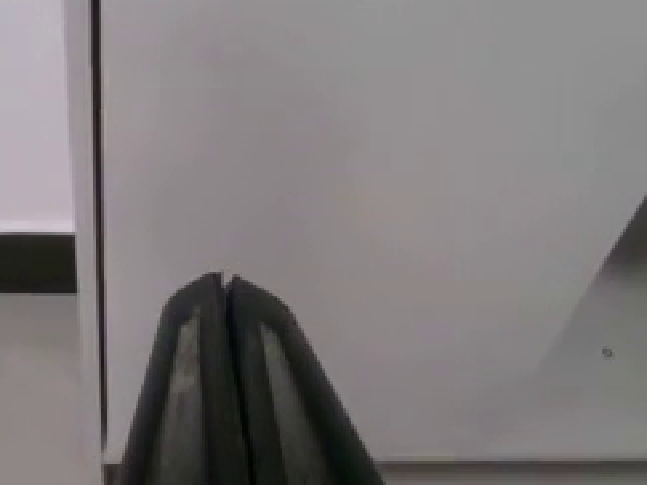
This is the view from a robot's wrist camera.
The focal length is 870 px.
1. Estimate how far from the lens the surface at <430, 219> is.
around 42.5 cm
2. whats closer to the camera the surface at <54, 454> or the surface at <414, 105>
the surface at <414, 105>
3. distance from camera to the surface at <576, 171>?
around 42.0 cm
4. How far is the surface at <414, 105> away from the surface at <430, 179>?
around 4.3 cm
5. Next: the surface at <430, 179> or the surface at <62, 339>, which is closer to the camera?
the surface at <430, 179>
